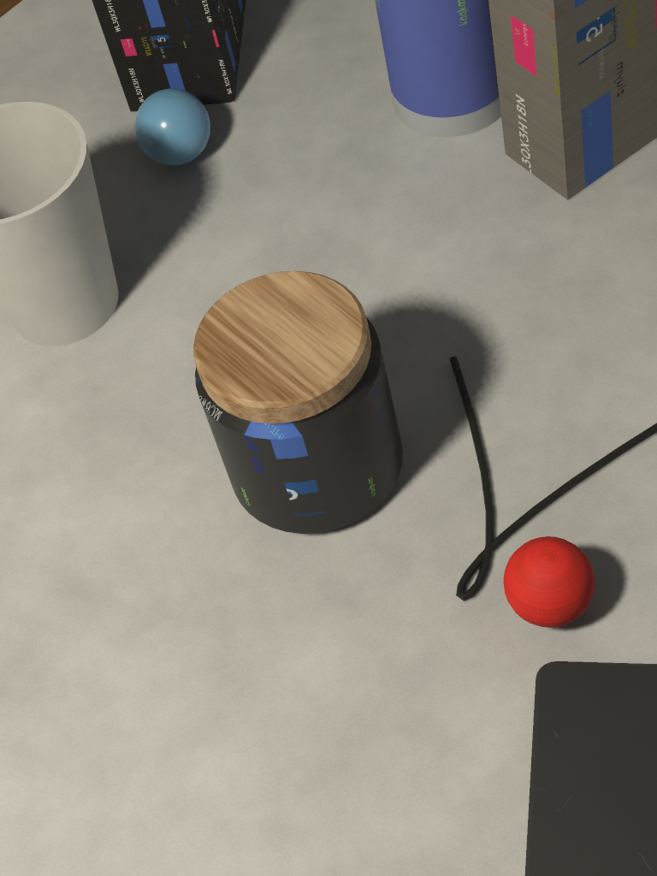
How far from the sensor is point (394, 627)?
754mm

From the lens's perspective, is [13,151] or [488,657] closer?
[488,657]

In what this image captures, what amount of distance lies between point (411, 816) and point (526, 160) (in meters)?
0.377

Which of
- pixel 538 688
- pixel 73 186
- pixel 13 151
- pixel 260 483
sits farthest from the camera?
pixel 13 151

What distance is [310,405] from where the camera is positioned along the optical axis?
28.14 inches

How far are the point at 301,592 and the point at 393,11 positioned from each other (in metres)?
0.316

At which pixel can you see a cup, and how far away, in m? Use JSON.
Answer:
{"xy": [54, 235], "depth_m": 0.818}

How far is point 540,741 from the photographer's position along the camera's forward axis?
0.696m

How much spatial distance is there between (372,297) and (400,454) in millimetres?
113

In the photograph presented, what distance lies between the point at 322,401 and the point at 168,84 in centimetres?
33.2

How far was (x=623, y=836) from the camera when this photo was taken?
666 mm

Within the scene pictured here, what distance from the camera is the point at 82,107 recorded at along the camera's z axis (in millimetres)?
1002

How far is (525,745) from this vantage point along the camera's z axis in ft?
2.327

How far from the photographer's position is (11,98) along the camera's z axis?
1017mm

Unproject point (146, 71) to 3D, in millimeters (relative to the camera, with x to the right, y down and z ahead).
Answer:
(-105, -212, 965)

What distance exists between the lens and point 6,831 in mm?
725

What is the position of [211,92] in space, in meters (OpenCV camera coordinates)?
(-0.068, -0.202, 0.976)

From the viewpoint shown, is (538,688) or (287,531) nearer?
(538,688)
